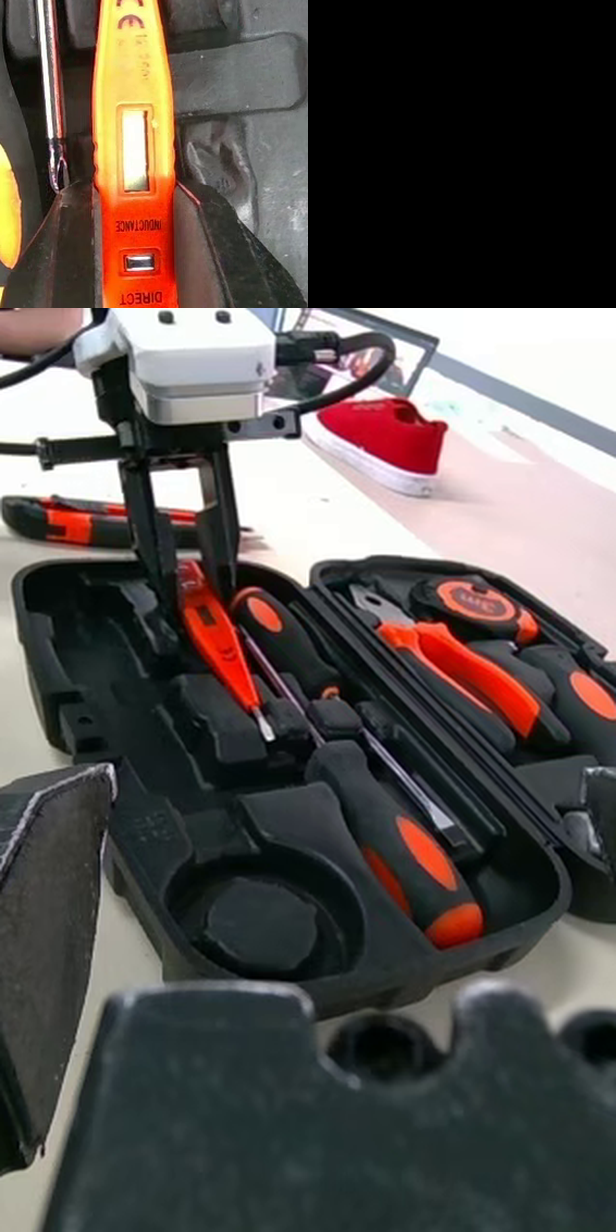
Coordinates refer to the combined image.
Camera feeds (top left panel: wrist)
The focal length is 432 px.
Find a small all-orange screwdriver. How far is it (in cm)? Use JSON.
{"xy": [132, 91], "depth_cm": 9.2}
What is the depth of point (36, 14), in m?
0.107
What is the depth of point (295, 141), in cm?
11.0
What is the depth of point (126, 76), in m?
0.092
